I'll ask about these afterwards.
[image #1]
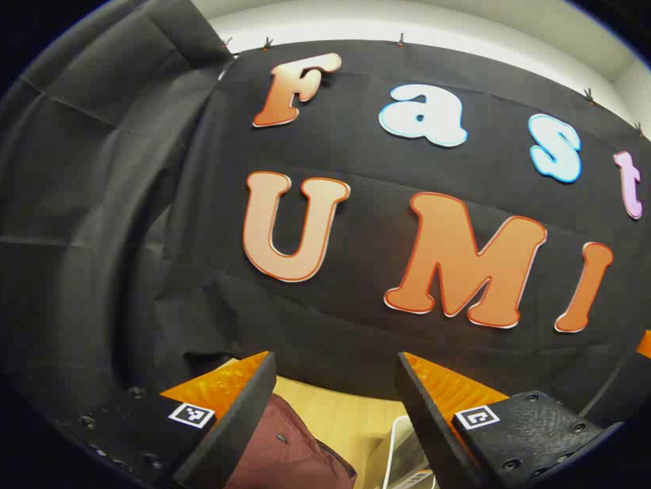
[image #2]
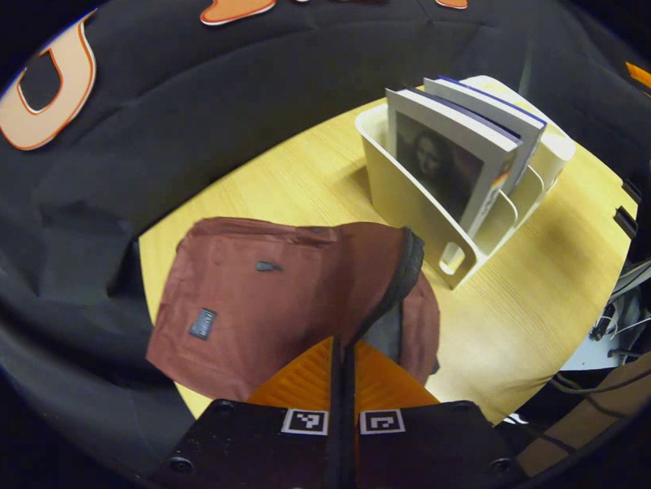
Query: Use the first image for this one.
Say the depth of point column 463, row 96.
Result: 20.7 inches
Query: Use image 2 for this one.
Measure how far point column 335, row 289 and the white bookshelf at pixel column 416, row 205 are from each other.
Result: 6.2 inches
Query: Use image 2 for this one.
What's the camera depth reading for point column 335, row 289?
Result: 12.6 inches
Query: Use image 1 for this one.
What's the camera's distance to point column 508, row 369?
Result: 19.9 inches
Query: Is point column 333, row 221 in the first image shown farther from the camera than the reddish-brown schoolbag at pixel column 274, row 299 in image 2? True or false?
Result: True
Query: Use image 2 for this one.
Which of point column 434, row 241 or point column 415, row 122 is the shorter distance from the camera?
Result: Point column 415, row 122
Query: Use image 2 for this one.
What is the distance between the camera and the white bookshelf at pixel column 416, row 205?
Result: 11.3 inches
